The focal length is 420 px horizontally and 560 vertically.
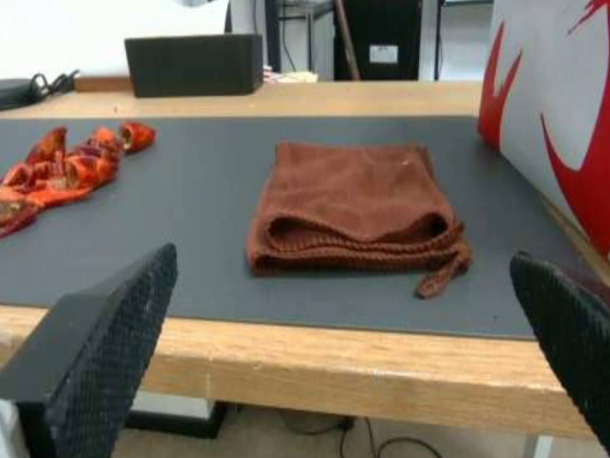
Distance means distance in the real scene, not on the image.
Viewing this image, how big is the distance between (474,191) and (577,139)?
0.261 ft

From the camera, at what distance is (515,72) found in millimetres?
363

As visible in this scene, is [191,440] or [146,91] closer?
[146,91]

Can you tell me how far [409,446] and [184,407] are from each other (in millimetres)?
653

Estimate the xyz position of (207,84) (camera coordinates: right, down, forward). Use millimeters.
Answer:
(-173, -193, 746)

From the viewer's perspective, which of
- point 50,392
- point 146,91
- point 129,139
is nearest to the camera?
point 50,392

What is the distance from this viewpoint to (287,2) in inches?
73.53

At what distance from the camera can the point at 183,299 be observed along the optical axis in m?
0.232

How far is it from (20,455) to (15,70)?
1098 mm

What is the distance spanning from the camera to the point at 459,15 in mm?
2393

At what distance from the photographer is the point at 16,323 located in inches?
8.82

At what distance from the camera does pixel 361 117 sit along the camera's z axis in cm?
55.4

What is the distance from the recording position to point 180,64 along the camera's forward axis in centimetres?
73.9

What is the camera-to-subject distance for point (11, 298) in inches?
9.60

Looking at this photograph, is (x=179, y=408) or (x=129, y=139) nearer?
(x=129, y=139)

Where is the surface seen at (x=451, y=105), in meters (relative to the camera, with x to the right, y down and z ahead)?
(0.205, -0.129, 0.584)

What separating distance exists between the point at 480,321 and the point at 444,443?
1.043 metres

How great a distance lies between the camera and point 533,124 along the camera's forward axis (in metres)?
0.335

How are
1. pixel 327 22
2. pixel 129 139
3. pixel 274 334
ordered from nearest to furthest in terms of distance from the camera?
1. pixel 274 334
2. pixel 129 139
3. pixel 327 22

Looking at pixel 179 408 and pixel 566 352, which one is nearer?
pixel 566 352

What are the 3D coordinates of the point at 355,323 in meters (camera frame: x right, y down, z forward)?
(0.026, 0.036, 0.209)

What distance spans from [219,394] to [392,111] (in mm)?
446

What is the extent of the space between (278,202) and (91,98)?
64.2 cm
